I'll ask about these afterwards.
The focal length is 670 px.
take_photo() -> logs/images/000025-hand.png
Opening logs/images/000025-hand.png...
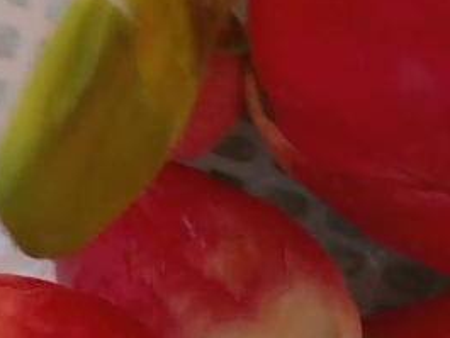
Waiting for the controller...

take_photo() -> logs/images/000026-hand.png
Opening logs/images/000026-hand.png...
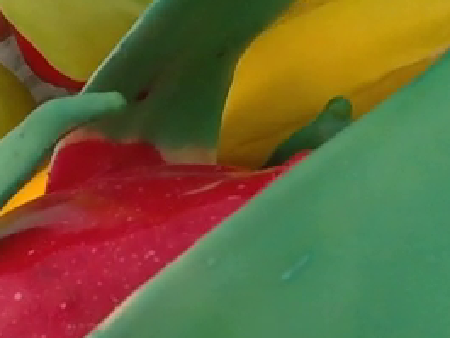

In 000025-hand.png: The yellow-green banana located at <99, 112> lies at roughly 0.082 meters from the camera.
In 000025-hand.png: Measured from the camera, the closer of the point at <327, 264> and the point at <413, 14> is the point at <413, 14>.
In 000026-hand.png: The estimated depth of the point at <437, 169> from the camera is 0.070 meters.
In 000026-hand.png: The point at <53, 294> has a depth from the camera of 0.074 meters.
